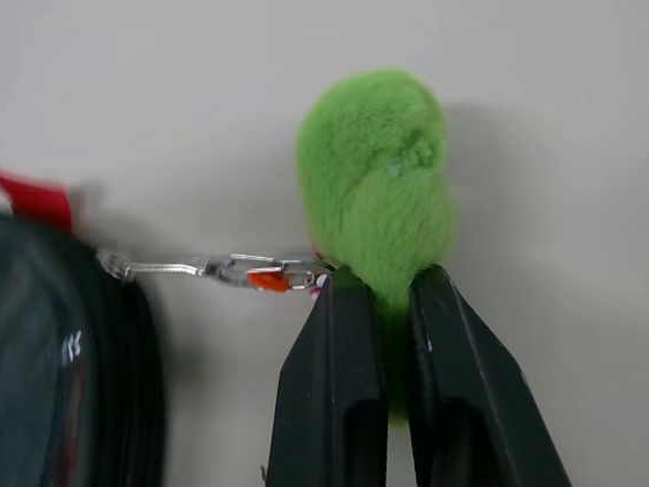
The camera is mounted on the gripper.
### Please report the distance between the lens and pixel (215, 403). A rough figure will do.
It's 0.12 m away.

### If I drew a straight line from pixel (151, 312) to pixel (215, 403), how long would it be? A rough figure will do.
0.03 m

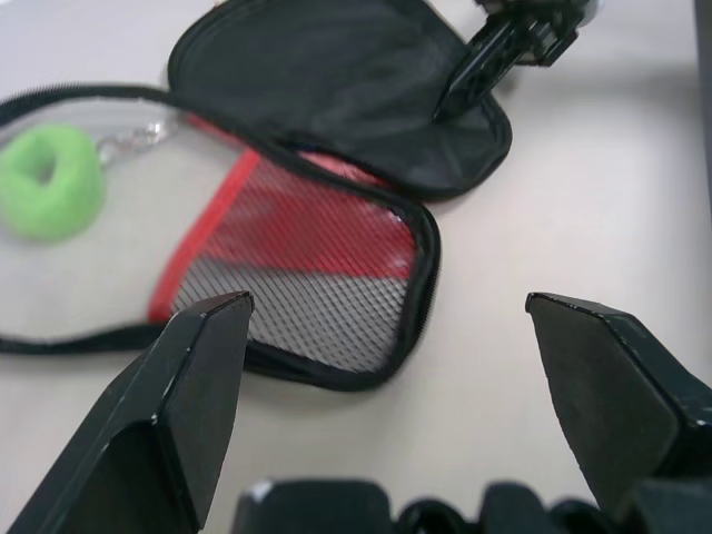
### Please report the distance between the lens and pixel (209, 304). A rough figure will do.
It's 0.09 m away.

### If I drew a straight line from pixel (188, 460) to pixel (209, 304), how long would it be? A rough figure will do.
0.03 m

